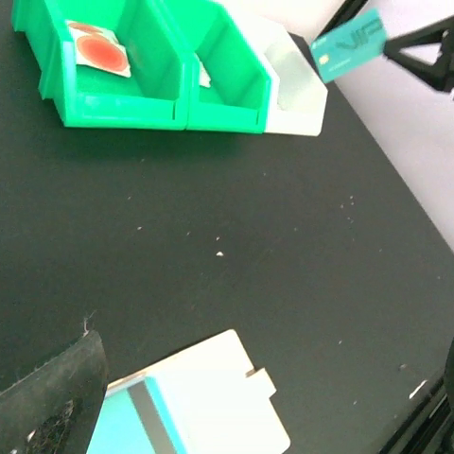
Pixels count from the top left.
For the white bin @ (299,94) to be centred across the width of the image, it must move to the left.
For the teal credit card @ (354,43) to end up where the white bin @ (299,94) is, the camera-frame move is 0.052 metres left, 0.005 metres down and 0.146 metres forward.
